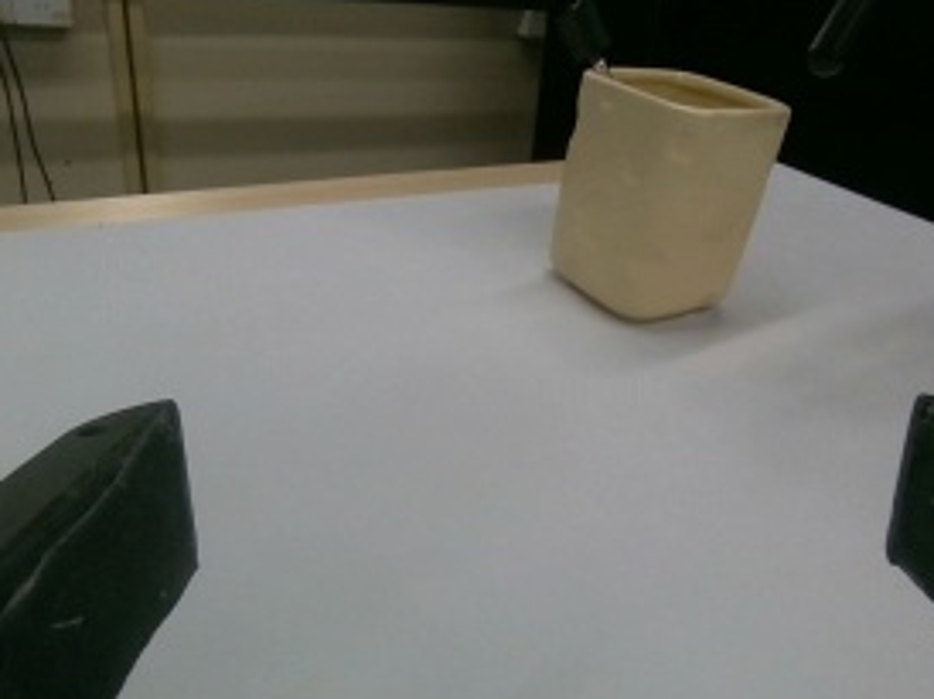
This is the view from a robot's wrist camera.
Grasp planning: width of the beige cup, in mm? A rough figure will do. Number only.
99
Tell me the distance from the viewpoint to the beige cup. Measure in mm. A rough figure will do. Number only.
328
